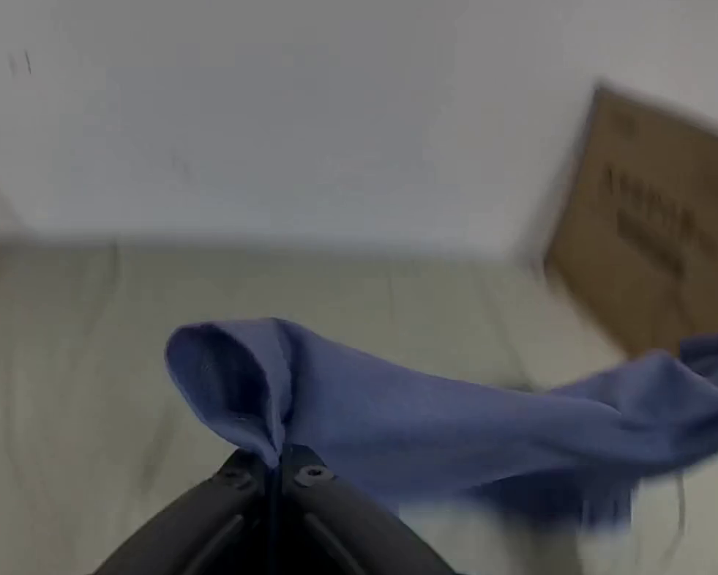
Query: How far is the point at (596,207) beyond the point at (201,155) as seen from the camera?
Result: ~16.9cm
Query: How far is the point at (286,290) beyond the point at (202,345) as seen from the camera?
Result: ~60.2cm
Query: How far is the point at (285,287) beyond the point at (6,494) as seen from the camera?
Result: ~44.6cm
Query: what is distance of the point at (286,135) to the camera
Result: ~75.8cm
Query: how far is it the point at (596,207) to the point at (285,287)
Result: ~75.2cm
Query: Distance of the point at (6,494) relative to the point at (286,290)?
Result: ~53.1cm
Query: The point at (202,345) to the point at (201,155), how far?
Result: ~72.2cm
